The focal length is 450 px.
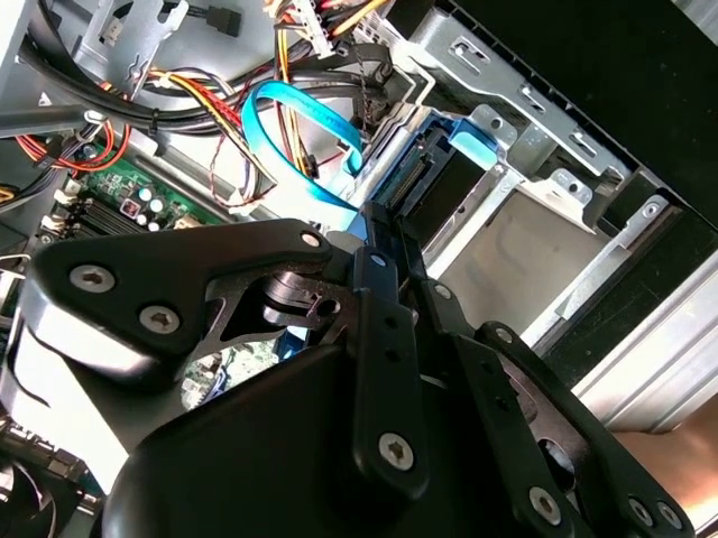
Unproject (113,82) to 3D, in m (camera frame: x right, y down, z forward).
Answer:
(-0.126, -0.096, 0.228)

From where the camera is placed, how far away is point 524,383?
0.109 meters

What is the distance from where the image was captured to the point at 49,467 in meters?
0.310

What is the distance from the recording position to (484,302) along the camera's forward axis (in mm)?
247

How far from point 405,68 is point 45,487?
359 millimetres

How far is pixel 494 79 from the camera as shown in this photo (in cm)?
12.9

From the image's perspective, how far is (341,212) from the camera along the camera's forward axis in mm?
156

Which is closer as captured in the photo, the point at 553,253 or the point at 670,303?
the point at 553,253

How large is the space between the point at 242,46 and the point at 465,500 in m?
0.281

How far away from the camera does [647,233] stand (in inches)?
5.76

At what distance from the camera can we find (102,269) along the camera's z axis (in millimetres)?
74

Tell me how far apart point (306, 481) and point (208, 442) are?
0.59 inches

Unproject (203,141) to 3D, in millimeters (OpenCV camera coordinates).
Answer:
(-102, -83, 293)

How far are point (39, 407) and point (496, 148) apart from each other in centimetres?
13.9

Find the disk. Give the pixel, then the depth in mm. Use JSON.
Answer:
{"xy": [433, 185], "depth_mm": 157}

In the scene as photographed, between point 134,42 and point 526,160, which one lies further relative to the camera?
point 134,42

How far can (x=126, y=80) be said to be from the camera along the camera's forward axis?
0.228m

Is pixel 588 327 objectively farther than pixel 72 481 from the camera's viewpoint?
No
